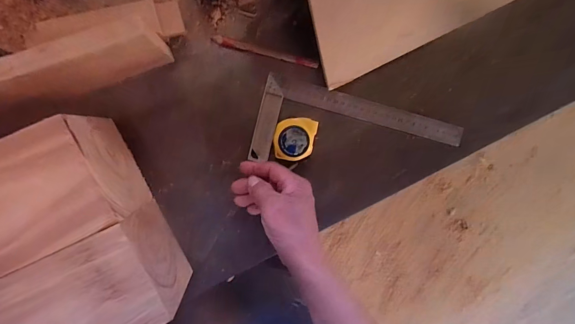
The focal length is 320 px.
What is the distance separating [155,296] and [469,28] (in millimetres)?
537

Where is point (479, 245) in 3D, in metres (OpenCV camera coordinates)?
(0.785, 0.341, 1.298)

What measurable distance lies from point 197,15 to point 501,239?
1.444m

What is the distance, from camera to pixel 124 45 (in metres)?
0.307

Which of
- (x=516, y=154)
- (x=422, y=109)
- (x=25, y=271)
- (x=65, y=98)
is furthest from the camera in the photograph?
(x=516, y=154)

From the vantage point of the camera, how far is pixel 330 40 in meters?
0.392

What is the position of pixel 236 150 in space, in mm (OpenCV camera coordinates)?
(-71, -16, 439)

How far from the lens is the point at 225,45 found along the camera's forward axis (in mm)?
423

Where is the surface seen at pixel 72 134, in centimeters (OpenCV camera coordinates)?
(-20.8, -2.7, 30.7)

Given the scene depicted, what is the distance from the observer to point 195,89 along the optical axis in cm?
42.5

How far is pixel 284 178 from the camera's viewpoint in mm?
375

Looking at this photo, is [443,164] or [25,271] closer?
[25,271]

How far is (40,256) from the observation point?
313 mm

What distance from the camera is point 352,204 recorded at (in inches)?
18.96

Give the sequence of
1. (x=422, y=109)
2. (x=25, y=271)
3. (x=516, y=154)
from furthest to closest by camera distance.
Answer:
(x=516, y=154) > (x=422, y=109) > (x=25, y=271)

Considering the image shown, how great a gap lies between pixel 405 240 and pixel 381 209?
0.173 metres

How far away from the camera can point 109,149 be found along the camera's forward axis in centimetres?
37.1

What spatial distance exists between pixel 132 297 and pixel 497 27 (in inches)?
23.56

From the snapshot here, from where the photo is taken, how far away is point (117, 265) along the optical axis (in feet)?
1.058

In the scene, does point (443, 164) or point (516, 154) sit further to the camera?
point (516, 154)

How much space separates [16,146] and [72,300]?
161 mm

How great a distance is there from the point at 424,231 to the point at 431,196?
148 mm
